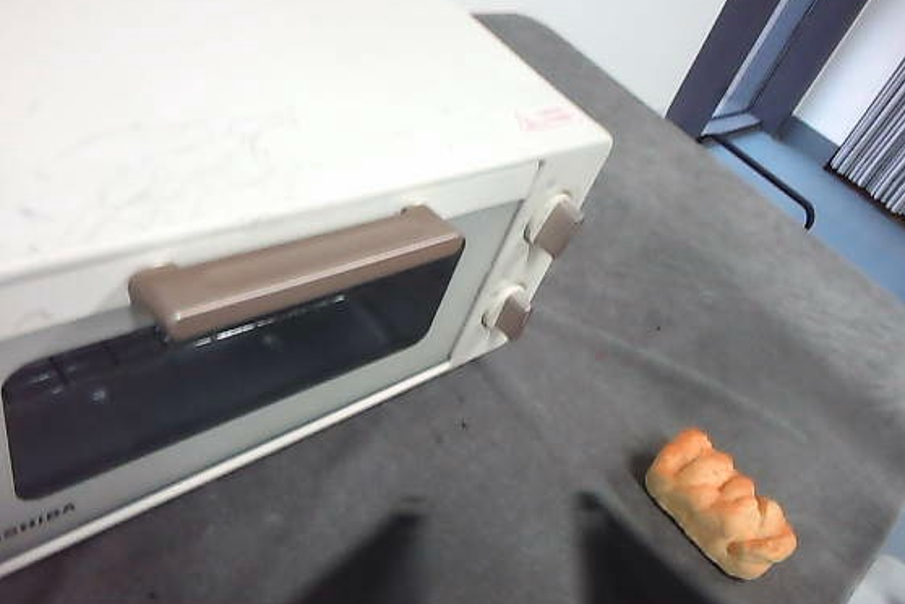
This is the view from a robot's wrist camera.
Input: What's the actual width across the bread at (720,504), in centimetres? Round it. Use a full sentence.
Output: The bread at (720,504) has a width of 6 cm.
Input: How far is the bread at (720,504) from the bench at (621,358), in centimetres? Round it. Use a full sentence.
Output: The distance separating the bread at (720,504) and the bench at (621,358) is roughly 17 cm.
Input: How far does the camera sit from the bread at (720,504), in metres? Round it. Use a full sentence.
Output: The bread at (720,504) sits 0.49 m from the camera.
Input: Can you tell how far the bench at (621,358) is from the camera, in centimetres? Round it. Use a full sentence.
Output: In camera coordinates, the bench at (621,358) has a depth of 62 cm.
